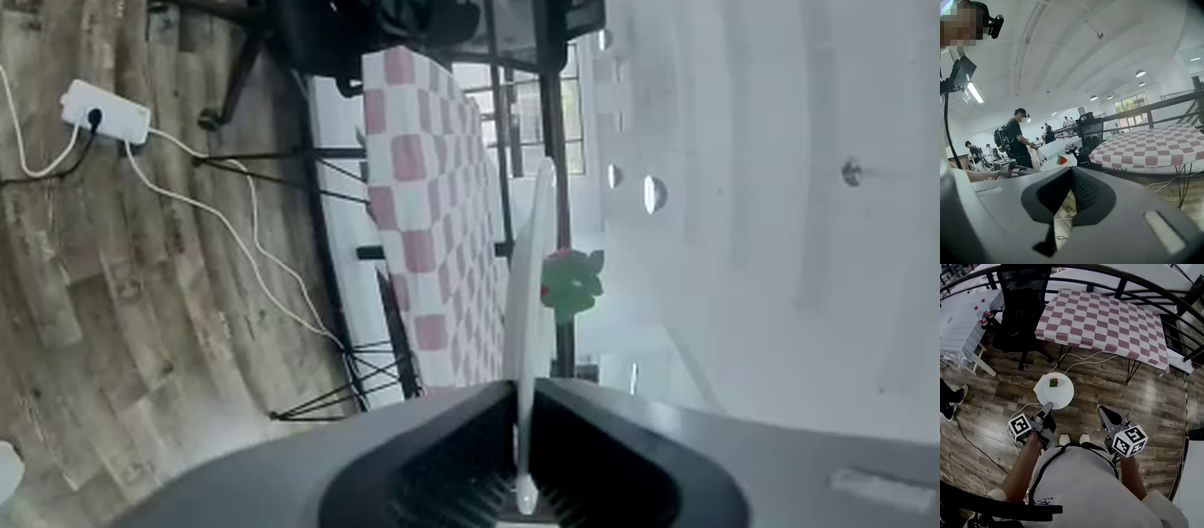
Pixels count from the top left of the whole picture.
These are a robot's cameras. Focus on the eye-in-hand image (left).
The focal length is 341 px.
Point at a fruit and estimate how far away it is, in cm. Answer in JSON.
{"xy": [566, 281], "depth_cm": 17.5}
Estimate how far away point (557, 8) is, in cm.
106.0
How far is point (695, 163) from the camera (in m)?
4.979
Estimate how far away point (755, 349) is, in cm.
349.4
